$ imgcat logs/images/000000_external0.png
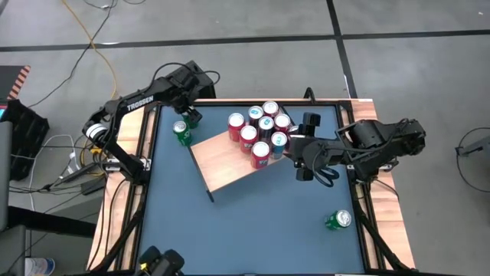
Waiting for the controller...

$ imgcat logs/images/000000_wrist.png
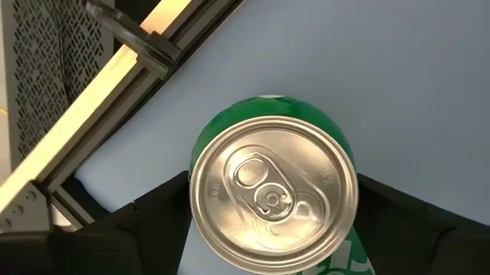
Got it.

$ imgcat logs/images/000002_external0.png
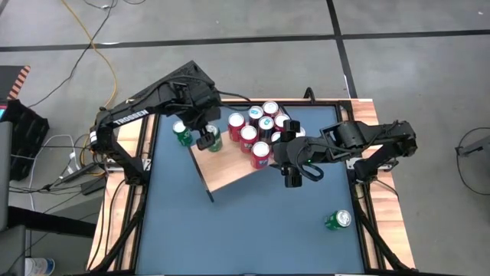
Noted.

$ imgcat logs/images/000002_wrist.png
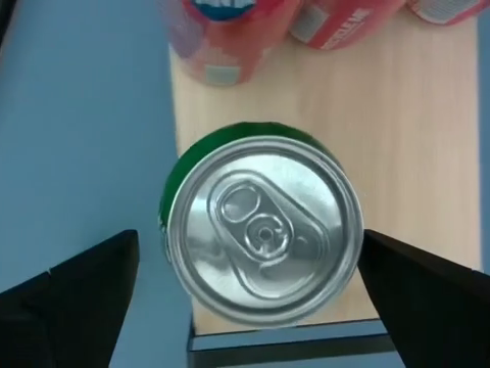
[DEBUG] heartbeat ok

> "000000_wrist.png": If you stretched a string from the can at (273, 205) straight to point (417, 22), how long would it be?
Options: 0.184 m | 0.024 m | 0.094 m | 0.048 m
0.184 m
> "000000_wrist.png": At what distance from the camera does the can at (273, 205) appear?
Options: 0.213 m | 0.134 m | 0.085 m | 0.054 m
0.085 m
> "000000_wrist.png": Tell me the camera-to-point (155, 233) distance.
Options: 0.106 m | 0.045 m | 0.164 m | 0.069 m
0.069 m
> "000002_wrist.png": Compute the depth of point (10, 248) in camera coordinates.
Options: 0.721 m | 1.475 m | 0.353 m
0.353 m
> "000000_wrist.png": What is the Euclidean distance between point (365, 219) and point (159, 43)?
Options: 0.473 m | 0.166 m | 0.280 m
0.166 m
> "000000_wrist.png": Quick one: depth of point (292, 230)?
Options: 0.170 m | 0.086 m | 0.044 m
0.086 m
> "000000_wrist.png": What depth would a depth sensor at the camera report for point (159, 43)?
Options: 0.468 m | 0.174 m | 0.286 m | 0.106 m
0.174 m
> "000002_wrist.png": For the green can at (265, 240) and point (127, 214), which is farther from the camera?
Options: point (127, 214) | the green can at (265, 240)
point (127, 214)
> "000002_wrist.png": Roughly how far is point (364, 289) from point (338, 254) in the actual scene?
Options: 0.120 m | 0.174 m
0.174 m
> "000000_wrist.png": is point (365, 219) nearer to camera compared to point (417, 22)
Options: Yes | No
Yes
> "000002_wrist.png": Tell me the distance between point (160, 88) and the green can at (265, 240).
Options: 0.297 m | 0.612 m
0.297 m
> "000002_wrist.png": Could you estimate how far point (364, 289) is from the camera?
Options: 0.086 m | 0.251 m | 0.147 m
0.251 m
